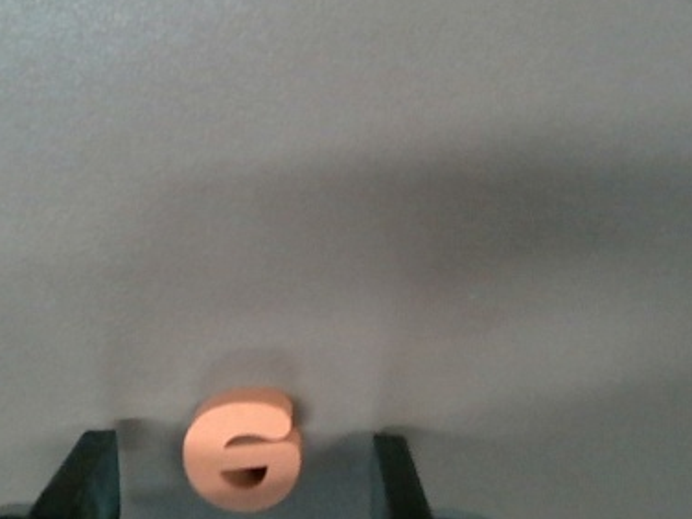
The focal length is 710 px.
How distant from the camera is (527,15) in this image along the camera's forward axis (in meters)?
0.138

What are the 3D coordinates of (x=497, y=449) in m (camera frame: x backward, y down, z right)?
(-0.160, 0.041, 0.033)

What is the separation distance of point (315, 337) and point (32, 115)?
0.248ft

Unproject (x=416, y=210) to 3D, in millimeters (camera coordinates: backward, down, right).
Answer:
(-147, -10, 14)

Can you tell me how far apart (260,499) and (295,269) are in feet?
0.165

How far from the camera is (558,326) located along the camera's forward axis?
0.154m

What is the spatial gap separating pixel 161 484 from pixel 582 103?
12.3cm

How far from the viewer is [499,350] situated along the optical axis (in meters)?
0.155

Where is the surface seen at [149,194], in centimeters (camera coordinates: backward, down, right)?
(-14.6, -1.4, -4.1)

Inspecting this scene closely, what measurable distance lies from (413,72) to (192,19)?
45 millimetres

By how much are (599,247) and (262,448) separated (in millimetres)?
82

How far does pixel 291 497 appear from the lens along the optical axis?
0.164 m

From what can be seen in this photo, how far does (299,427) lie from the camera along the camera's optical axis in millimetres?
159

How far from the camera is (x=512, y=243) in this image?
0.489 ft

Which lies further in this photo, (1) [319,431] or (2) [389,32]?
(1) [319,431]

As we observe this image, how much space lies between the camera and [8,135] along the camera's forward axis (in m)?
0.143

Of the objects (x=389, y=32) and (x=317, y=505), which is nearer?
(x=389, y=32)

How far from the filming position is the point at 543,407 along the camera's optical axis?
158 mm

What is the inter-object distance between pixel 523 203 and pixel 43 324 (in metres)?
0.106

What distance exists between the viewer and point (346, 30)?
138 mm

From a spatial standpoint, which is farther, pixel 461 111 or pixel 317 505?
pixel 317 505
